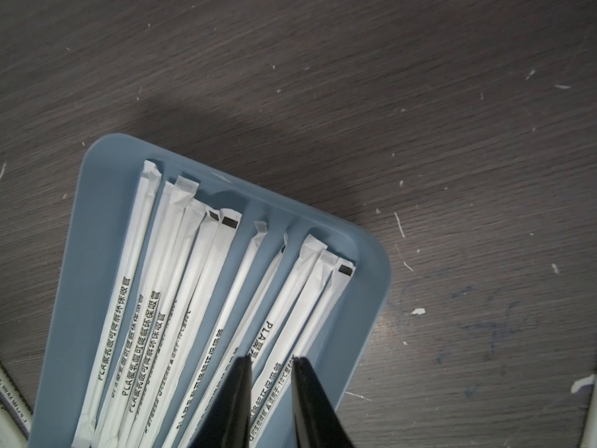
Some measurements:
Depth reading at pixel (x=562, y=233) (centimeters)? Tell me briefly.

In camera coordinates, pixel (x=562, y=233) has a depth of 15.9 cm.

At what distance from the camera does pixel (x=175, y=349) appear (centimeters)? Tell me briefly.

From the viewpoint of this photo, pixel (x=175, y=349) is 18.1 cm away.

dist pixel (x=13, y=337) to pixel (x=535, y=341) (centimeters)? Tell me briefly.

Going straight from pixel (x=13, y=337) to pixel (x=535, y=341) covers 41.5 cm.

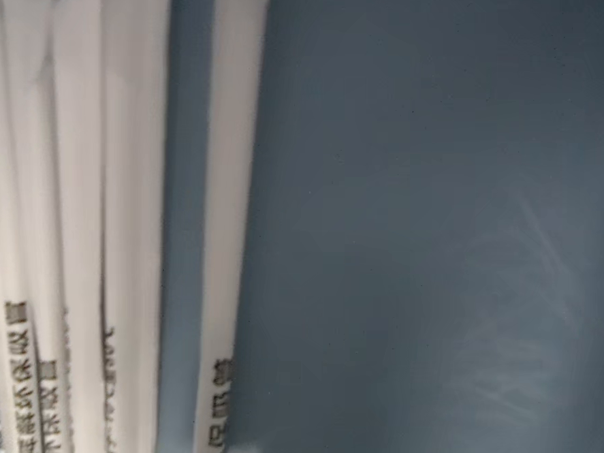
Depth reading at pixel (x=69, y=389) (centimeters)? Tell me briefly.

In camera coordinates, pixel (x=69, y=389) has a depth of 9.7 cm.

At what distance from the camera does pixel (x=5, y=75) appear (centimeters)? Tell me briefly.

From the viewpoint of this photo, pixel (x=5, y=75) is 8.0 cm away.

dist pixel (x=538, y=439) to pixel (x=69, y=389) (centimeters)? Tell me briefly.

Going straight from pixel (x=538, y=439) to pixel (x=69, y=389) covers 9.9 cm.

